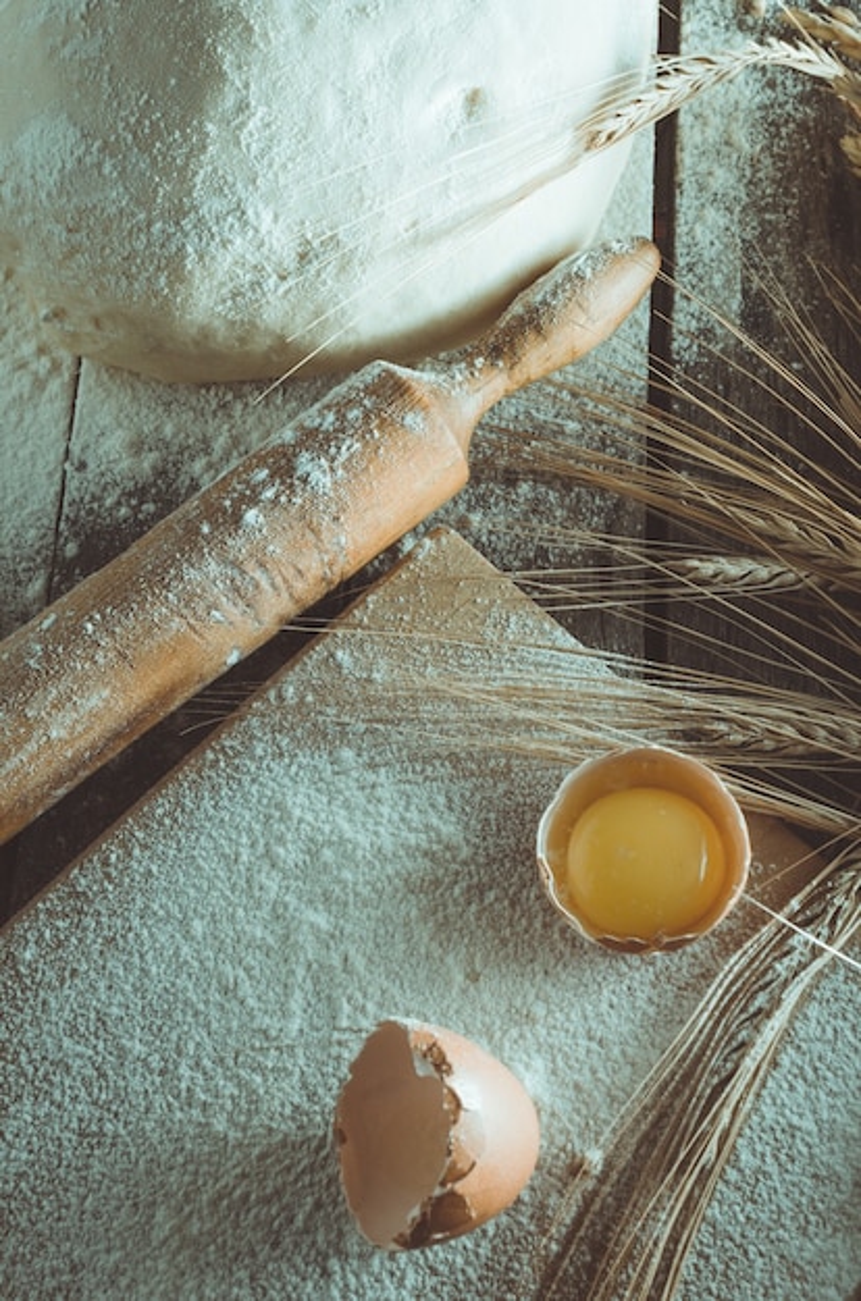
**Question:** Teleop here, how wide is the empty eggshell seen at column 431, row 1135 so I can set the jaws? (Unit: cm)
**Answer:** Approximately 4.2 centimeters.

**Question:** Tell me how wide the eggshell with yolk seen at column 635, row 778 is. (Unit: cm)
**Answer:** Approximately 4.4 centimeters.

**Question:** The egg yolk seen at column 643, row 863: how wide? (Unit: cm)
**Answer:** Approximately 3.3 centimeters.

